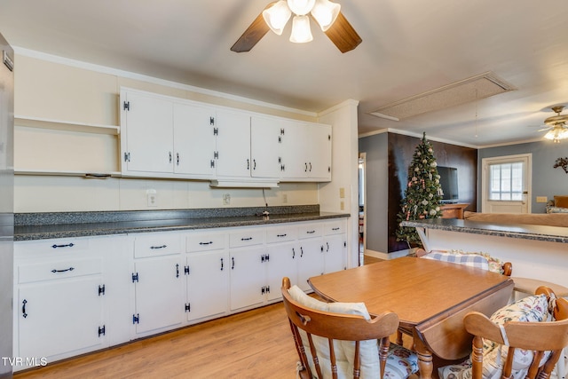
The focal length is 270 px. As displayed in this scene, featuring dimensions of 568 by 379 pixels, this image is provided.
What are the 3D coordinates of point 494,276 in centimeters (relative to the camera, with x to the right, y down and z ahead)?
(112, 46, 145)

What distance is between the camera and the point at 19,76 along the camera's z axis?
7.29ft

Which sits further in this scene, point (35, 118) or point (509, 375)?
point (35, 118)

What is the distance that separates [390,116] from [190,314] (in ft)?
12.2

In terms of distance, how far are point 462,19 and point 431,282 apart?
1781 millimetres

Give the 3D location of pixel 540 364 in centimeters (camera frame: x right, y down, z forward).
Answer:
(83, 57, 89)

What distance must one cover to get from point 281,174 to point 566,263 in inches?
96.8

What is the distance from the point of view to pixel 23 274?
5.77ft

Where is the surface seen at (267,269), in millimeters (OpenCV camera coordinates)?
(-167, 813, 2768)

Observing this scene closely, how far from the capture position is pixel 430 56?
237 cm

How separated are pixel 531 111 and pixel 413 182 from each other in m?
1.86

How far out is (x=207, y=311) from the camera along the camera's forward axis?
243 cm

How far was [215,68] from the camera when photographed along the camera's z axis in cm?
259

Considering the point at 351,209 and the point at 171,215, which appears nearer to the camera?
the point at 171,215

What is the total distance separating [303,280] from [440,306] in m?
2.06

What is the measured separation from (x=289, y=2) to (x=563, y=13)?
6.19ft

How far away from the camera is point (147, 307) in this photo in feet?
7.12

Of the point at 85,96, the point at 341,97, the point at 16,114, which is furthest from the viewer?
the point at 341,97

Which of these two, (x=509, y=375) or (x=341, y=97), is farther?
(x=341, y=97)

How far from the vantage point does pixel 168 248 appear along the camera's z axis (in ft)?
7.39

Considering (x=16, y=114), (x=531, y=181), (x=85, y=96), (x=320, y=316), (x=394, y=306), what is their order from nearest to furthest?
(x=320, y=316) < (x=394, y=306) < (x=16, y=114) < (x=85, y=96) < (x=531, y=181)

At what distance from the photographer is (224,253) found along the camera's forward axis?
8.24ft

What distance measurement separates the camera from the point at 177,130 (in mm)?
2623
